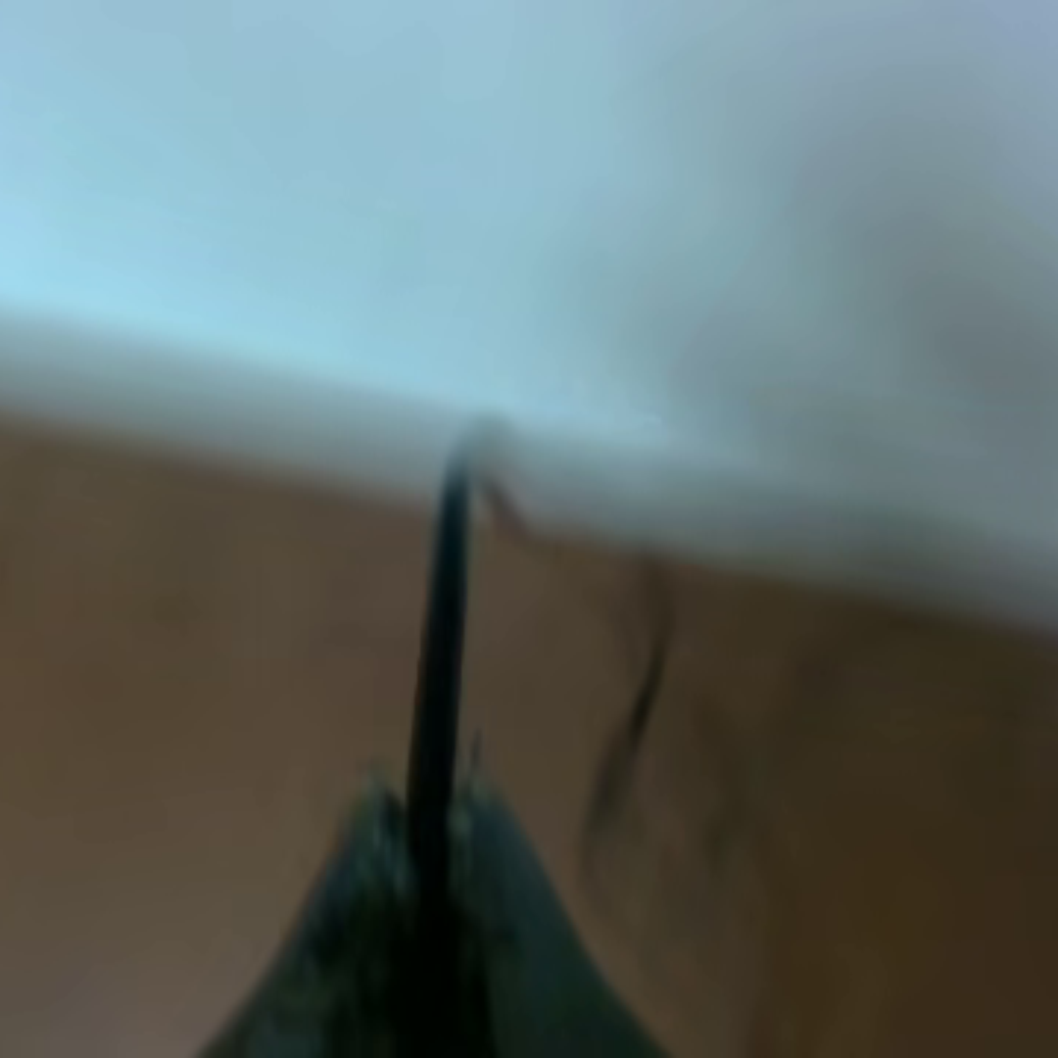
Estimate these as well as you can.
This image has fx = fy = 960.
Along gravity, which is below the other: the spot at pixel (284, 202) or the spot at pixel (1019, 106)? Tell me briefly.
The spot at pixel (284, 202) is lower.
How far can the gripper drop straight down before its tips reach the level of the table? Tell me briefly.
The drop is 37.5cm.
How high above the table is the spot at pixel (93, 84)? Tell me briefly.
Its height is 21.6cm.
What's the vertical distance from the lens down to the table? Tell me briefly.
The camera is at 47.6cm.
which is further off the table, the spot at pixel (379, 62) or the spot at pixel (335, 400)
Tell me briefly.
The spot at pixel (379, 62) is higher.
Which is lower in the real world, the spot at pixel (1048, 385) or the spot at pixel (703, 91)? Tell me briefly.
The spot at pixel (1048, 385) is lower.
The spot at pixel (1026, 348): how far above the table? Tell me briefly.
It's 15.7cm up.
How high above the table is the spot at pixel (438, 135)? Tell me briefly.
It's 21.7cm up.
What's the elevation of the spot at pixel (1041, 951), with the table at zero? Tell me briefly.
Its height is 0.0cm.
